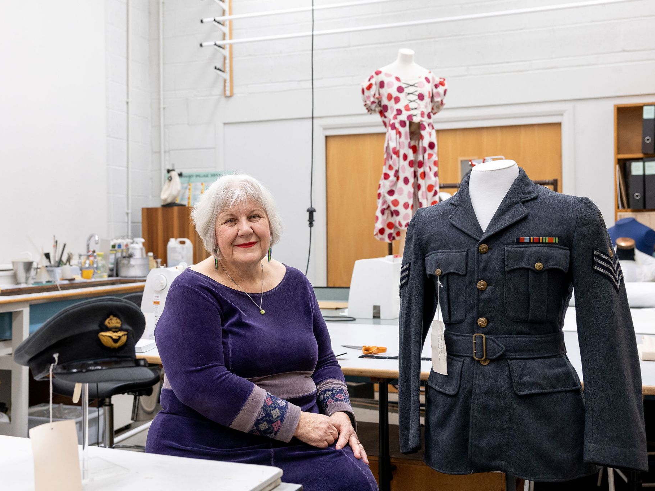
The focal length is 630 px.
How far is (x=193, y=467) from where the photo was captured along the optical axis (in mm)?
1098

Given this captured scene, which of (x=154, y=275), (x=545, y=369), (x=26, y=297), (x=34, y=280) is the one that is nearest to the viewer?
(x=545, y=369)

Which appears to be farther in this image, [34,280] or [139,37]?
[139,37]

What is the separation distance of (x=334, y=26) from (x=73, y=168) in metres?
2.56

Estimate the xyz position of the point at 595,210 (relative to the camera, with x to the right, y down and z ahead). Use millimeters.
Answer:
(606, -80, 1427)

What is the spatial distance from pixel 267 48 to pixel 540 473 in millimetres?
5087

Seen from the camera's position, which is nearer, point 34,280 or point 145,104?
point 34,280

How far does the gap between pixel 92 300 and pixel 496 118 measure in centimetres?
452

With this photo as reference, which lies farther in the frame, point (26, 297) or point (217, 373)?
point (26, 297)

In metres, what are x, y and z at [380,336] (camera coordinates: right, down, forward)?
(0.22, 0.38, 2.65)

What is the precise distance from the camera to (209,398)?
4.86 feet

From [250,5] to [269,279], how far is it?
15.7 feet

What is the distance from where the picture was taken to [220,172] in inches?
236

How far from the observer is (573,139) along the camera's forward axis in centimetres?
502

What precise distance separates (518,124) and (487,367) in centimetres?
417

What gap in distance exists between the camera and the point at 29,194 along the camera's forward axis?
4680mm

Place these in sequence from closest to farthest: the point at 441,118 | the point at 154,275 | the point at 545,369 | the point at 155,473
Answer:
the point at 155,473
the point at 545,369
the point at 154,275
the point at 441,118

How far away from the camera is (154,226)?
5589 millimetres

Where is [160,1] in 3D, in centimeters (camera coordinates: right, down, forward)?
(-162, -236, 608)

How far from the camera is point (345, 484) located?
145cm

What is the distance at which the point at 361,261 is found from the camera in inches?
125

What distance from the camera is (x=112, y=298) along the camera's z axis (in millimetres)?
1311

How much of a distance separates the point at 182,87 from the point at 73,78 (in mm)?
1184
